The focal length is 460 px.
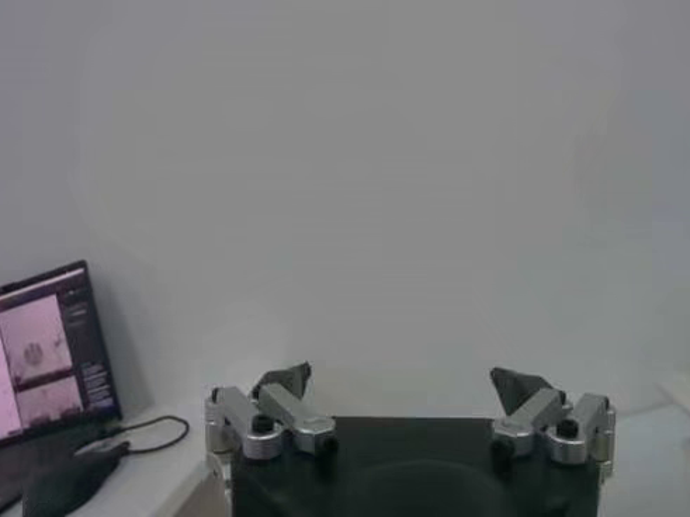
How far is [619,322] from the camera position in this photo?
2.014 feet

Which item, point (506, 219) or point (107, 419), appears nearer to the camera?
point (506, 219)

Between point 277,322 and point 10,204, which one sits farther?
point 10,204

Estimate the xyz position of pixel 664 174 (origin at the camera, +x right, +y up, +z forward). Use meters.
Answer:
(0.426, 0.112, 0.580)

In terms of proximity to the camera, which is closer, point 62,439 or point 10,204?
point 62,439

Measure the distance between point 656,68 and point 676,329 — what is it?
0.352m

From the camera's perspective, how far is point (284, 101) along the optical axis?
26.70 inches

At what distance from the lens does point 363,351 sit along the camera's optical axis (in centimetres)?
69.2

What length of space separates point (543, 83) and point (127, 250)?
66.4 centimetres

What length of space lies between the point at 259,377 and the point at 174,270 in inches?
8.30

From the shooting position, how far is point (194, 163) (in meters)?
0.715

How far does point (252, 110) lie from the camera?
27.13 inches

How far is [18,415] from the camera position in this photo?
0.767m

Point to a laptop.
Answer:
(16, 358)

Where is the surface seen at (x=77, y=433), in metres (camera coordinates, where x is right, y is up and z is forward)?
(-0.397, -0.261, 0.720)

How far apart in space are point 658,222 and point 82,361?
86.5 cm

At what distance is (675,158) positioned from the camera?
0.574 m

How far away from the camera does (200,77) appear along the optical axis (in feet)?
2.297
